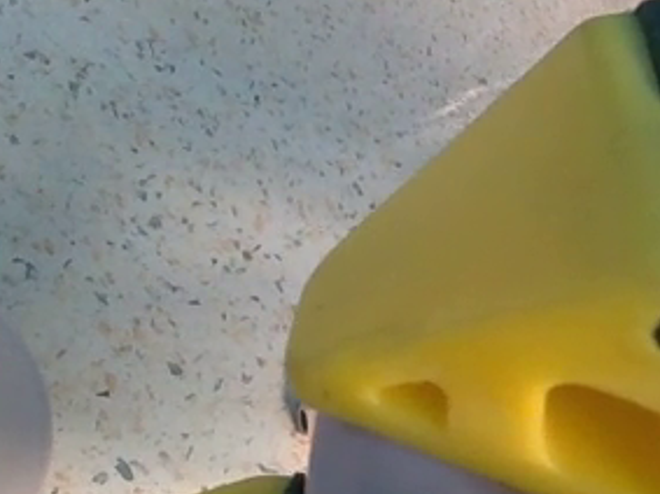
* **nearer of the point at [206, 192] and the point at [1, 271]:** point at [1, 271]
* **nearer of the point at [162, 252] and the point at [19, 441]:** point at [19, 441]
* **nearer of the point at [327, 92] and the point at [220, 255]:** point at [220, 255]
* **the point at [148, 332] depth (inches):** 8.2
* **distance the point at [220, 255] to the point at [1, 271] (inches):** 2.3
* **3D dist the point at [19, 441] to the point at [148, 332] (inches):** 2.1
